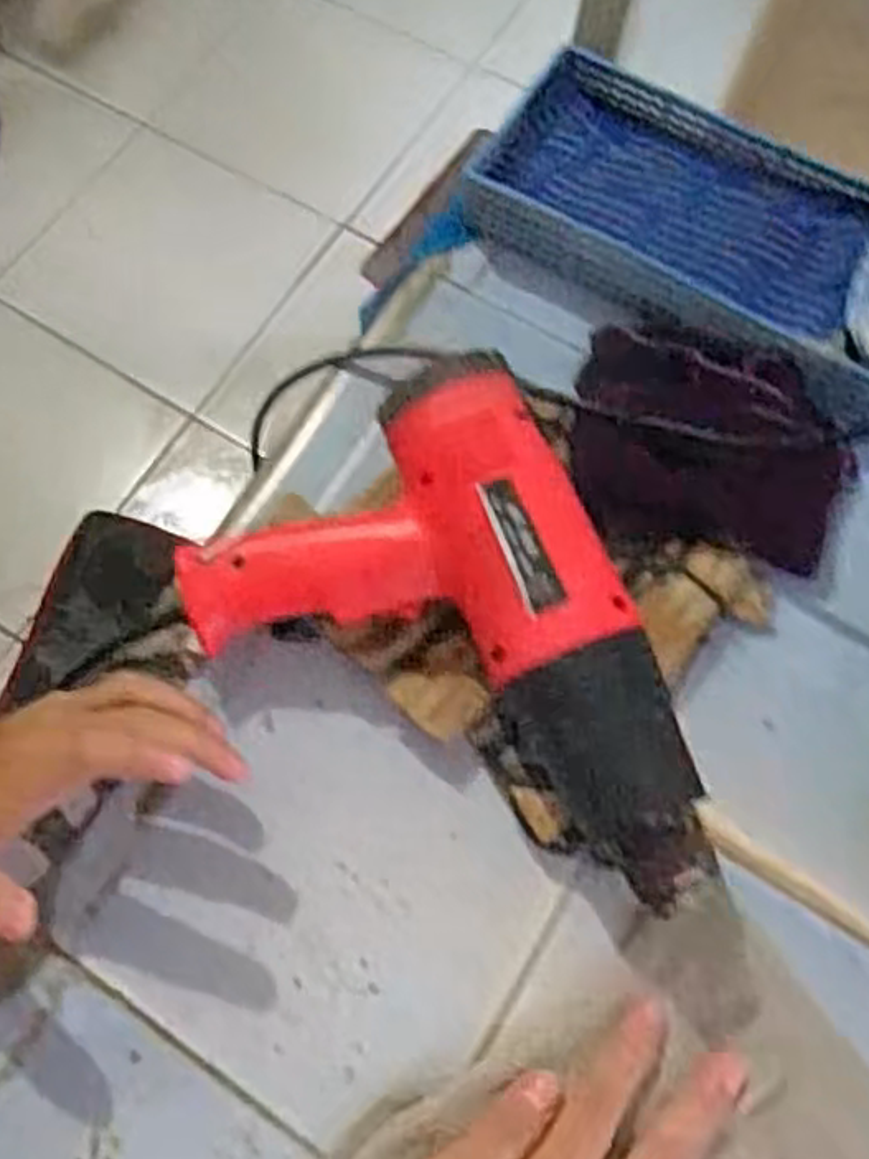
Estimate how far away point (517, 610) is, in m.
0.454
